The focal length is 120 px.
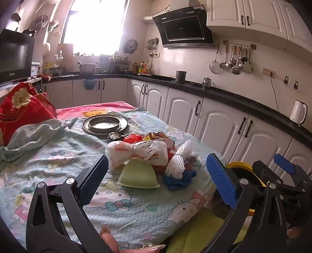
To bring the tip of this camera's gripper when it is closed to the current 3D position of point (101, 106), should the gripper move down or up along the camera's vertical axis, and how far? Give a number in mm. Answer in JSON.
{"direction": "up", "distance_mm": 154}

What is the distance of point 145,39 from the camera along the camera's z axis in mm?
2083

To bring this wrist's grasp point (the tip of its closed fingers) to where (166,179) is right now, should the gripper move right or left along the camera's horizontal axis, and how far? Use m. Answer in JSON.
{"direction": "right", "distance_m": 0.025}

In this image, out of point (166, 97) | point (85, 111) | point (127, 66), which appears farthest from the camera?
point (127, 66)

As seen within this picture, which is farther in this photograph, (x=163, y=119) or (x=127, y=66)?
(x=127, y=66)

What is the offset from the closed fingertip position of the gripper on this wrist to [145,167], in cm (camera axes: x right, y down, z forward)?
(-2.4, 6.9, 14.0)

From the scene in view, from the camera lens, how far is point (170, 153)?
13.23 inches

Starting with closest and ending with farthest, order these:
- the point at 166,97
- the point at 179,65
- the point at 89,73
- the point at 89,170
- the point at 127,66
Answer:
1. the point at 89,170
2. the point at 166,97
3. the point at 89,73
4. the point at 179,65
5. the point at 127,66

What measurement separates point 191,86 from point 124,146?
980 millimetres

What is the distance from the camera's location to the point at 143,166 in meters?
0.271

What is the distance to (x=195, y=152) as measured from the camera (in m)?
0.412

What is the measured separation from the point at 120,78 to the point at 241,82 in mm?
1616

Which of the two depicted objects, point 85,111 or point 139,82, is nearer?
point 85,111

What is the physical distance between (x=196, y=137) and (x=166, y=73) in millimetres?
1297

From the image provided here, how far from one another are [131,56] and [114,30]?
0.685m

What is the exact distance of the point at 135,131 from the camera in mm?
482

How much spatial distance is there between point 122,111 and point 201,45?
133.4 cm

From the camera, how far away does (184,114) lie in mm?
1085

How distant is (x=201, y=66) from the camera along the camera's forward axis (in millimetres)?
1386

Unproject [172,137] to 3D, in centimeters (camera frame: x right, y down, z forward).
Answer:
(7.0, 5.5, 49.7)

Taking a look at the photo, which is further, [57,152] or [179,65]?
[179,65]

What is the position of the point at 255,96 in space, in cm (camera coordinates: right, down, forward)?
(108.2, -30.0, 95.0)

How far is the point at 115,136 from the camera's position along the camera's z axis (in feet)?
1.311

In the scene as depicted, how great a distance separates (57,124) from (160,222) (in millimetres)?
474

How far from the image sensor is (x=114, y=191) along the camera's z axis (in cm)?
22.0

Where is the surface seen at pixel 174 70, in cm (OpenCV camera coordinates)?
(29.6, -83.8, 173.1)

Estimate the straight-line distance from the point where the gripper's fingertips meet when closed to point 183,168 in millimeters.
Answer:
153
